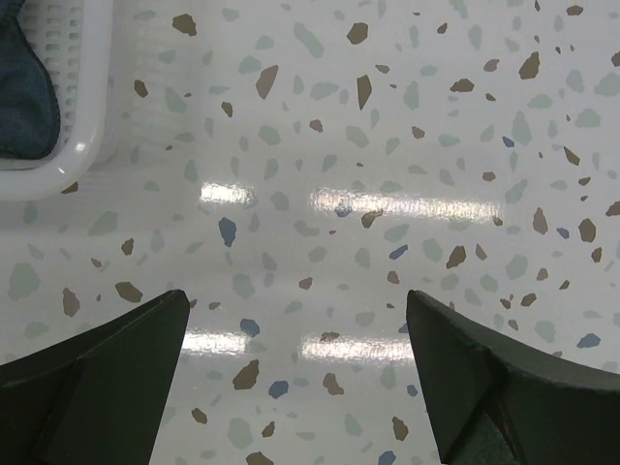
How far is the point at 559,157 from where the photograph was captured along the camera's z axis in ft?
0.980

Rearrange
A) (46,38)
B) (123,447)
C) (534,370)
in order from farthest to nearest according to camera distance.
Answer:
1. (46,38)
2. (123,447)
3. (534,370)

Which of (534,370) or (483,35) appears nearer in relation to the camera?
(534,370)

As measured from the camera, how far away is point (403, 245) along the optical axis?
0.951 ft

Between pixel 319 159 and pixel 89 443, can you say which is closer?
pixel 89 443

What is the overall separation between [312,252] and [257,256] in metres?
0.041

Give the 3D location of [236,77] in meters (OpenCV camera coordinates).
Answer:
(-0.060, -0.119, 0.283)

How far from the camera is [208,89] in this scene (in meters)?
0.281

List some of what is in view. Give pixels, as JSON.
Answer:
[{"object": "white mesh basket", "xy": [87, 97]}]

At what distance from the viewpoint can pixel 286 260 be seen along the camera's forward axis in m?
0.284

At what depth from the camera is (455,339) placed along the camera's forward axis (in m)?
0.098

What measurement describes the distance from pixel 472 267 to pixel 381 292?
0.244 ft

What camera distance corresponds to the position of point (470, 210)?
11.56 inches

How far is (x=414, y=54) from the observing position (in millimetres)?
292

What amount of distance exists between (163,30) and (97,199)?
0.135 metres

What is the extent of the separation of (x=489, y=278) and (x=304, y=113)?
19.2cm

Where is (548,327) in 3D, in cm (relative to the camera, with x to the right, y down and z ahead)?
(18.5, 7.3, 29.7)

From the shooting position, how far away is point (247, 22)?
0.284 meters
